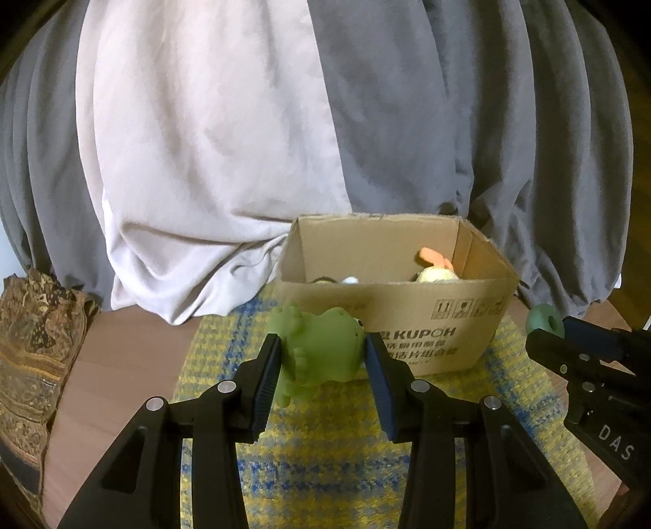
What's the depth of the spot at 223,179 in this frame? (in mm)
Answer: 342 millimeters
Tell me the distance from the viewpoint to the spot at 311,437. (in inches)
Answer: 8.9 inches
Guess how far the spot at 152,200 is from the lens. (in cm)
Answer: 26.0 centimeters
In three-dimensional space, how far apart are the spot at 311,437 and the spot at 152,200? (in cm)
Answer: 34.2 centimeters
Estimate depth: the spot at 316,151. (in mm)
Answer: 371 millimeters
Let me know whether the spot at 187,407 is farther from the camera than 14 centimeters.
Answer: nope
